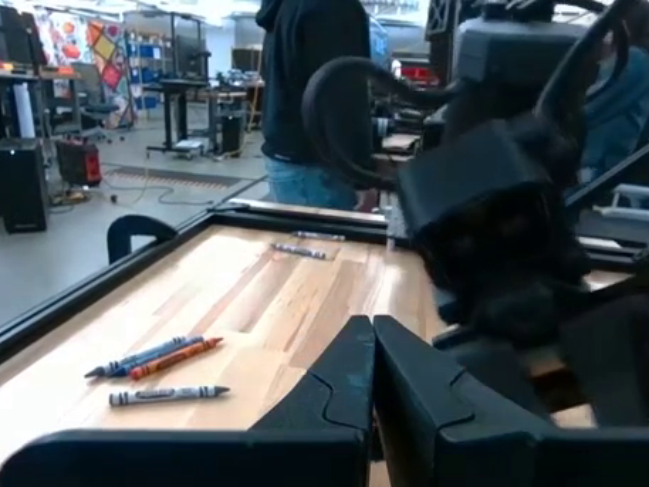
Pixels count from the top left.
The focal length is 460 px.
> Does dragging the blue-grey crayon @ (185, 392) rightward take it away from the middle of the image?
No
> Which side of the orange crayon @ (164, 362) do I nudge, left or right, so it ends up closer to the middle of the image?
Left
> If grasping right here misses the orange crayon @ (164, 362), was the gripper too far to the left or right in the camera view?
Right
